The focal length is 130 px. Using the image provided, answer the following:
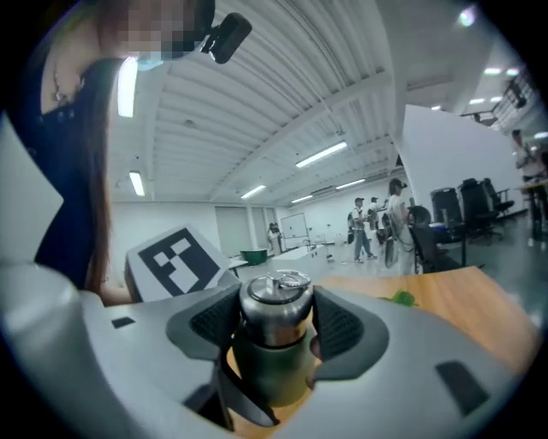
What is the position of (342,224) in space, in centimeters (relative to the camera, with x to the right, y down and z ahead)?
(283.2, 17.6, 502.3)

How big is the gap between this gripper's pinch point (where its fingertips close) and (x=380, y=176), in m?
5.981

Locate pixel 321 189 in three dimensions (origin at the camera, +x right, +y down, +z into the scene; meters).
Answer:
(1.922, -1.239, 5.088)

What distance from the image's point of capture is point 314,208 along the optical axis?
5553 mm

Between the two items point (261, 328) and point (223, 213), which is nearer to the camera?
point (261, 328)

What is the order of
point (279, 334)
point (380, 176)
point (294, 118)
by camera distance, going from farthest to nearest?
point (380, 176) → point (294, 118) → point (279, 334)

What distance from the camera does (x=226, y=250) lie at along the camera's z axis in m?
4.547

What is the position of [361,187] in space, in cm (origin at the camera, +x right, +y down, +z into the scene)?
(355.5, -133.6, 463.8)

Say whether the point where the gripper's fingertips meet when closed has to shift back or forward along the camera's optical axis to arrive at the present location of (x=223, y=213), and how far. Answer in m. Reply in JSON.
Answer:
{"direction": "forward", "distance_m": 4.589}

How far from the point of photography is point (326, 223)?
5.359m

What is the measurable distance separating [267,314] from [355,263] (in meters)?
3.534

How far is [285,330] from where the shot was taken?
0.066 m

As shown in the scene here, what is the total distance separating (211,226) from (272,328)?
4.817 m

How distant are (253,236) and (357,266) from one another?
3.818 m

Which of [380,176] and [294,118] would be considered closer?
[294,118]

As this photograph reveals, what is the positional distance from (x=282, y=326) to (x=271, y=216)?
5.698m

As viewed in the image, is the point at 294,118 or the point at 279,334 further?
the point at 294,118

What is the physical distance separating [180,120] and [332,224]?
222.65 inches

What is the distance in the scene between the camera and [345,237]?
4.790 metres

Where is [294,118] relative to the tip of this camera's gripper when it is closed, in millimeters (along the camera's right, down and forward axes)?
(329, -1675, 1646)

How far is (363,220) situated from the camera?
8.861 ft

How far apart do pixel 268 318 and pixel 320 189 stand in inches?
218.34

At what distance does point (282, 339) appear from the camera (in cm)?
6.6

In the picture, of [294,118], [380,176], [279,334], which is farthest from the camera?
[380,176]

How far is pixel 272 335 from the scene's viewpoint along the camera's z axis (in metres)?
0.066

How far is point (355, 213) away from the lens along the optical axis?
2805mm
